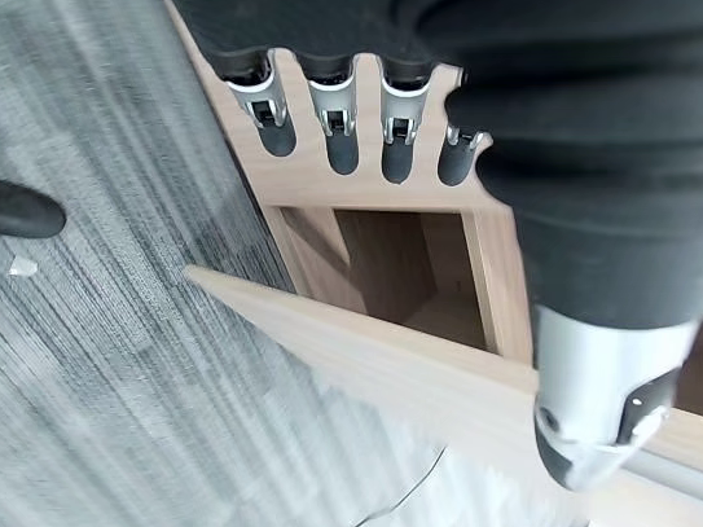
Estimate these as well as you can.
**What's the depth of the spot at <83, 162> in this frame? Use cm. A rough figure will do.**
59 centimeters

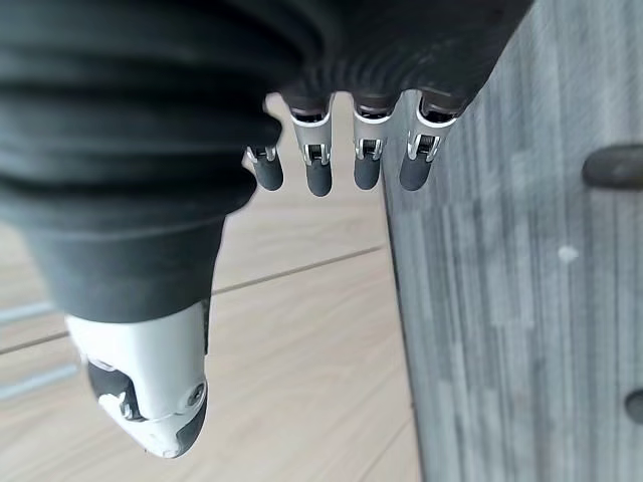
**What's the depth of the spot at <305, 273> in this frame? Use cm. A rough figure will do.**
52 centimeters

